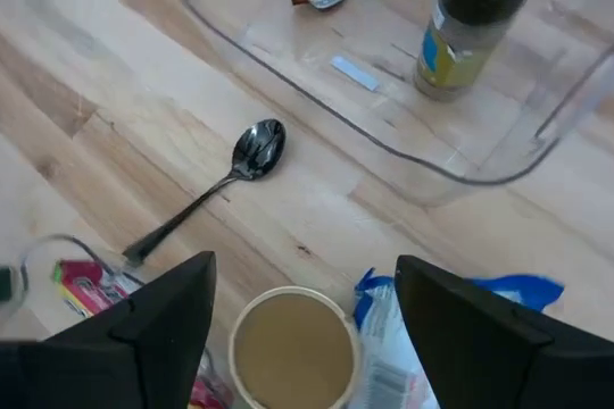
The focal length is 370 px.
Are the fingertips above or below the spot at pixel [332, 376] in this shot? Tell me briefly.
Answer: The fingertips appear above the spot at pixel [332, 376] in the shot.
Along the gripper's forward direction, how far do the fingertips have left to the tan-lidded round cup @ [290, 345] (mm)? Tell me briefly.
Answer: Approximately 36 mm.
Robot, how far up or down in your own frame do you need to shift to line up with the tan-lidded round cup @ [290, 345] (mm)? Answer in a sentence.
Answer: Jog 60 mm down.
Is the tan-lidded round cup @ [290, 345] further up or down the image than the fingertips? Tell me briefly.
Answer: In the image, the tan-lidded round cup @ [290, 345] appears further down.
